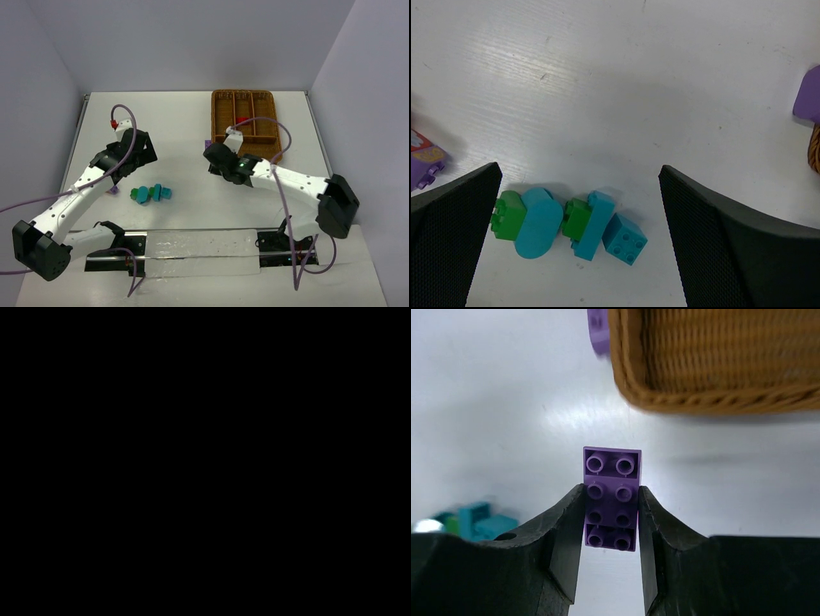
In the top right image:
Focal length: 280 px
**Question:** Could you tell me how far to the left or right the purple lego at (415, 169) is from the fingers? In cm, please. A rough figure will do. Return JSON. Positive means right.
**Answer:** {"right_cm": -14}

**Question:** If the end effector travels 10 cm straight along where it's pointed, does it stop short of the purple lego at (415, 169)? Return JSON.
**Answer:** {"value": false}

